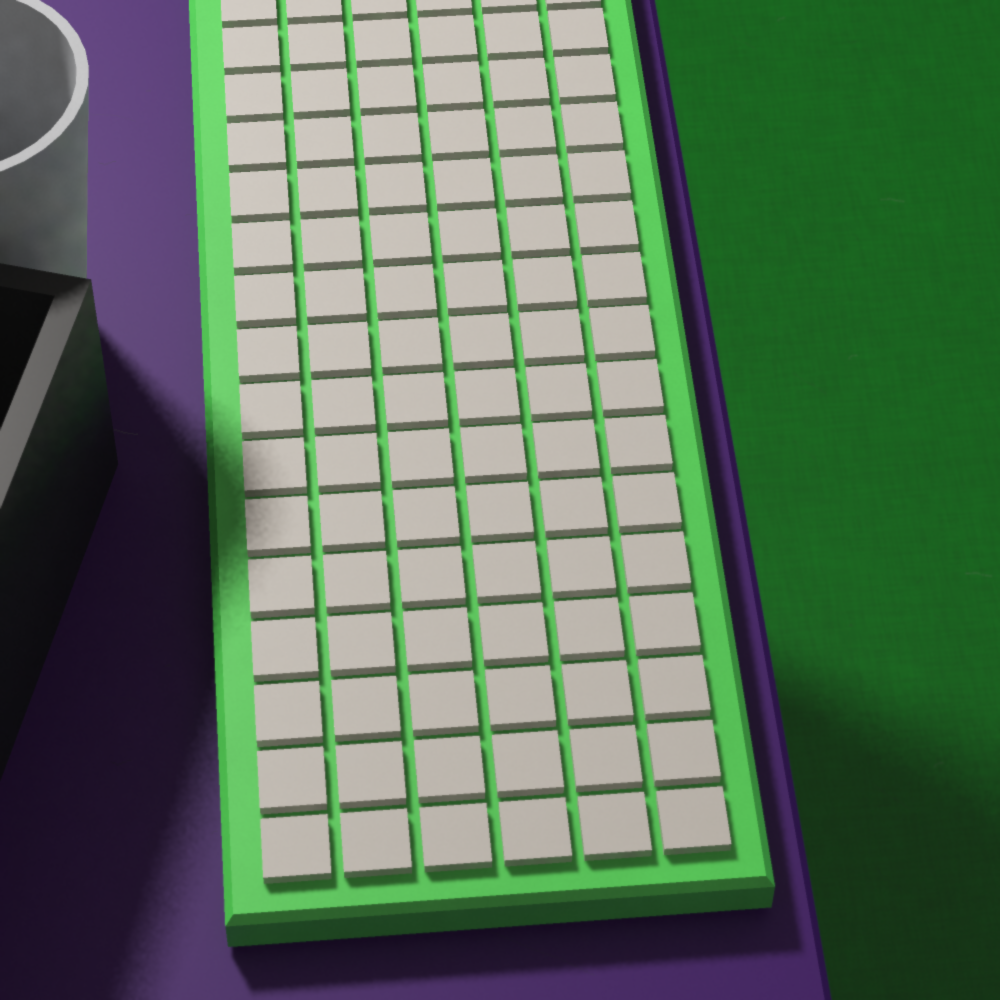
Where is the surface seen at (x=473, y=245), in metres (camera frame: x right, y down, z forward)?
(-0.007, -0.070, 0.831)

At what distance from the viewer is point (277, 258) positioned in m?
0.83

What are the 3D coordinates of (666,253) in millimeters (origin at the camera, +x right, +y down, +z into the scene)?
(46, -68, 834)

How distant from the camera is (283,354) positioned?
2.648ft

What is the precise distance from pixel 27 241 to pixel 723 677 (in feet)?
0.67

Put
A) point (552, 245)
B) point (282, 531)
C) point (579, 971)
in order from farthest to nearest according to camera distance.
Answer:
point (552, 245), point (282, 531), point (579, 971)

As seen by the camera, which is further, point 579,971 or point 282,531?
point 282,531

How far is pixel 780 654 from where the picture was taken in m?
1.76

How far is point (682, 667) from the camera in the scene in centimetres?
74.9

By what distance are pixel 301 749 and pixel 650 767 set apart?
8.5 cm

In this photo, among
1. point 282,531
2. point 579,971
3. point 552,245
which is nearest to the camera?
point 579,971

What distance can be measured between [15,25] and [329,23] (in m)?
0.13

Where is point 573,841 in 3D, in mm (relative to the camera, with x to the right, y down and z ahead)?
(18, 81, 723)

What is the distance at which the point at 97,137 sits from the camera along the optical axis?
2.876ft

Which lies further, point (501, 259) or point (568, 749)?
point (501, 259)

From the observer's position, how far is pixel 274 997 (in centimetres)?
71.3

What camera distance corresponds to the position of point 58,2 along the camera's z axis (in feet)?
2.98

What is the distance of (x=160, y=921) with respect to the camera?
28.51 inches

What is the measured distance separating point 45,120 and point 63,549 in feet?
0.38

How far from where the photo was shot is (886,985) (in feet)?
5.36

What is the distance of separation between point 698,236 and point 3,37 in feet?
3.95

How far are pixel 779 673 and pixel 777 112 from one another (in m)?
0.45
